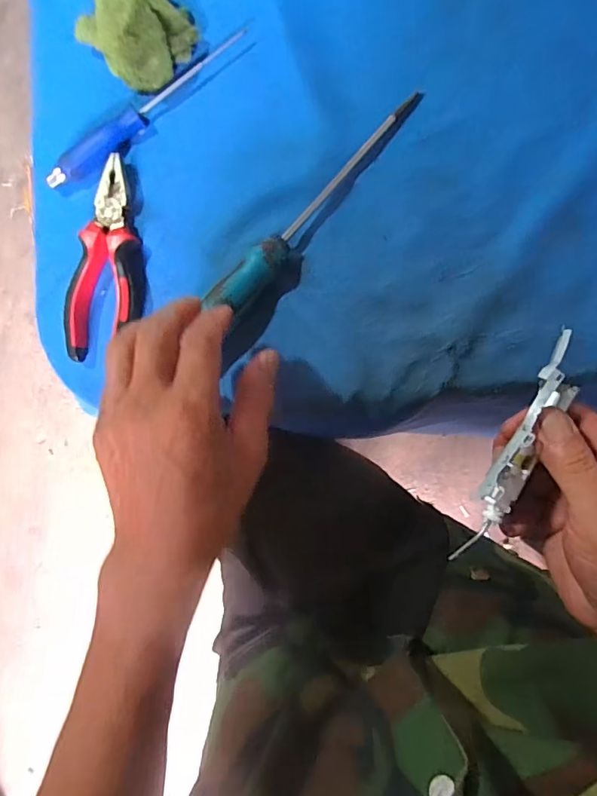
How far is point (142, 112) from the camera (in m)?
0.375
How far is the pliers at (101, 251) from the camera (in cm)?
37.6
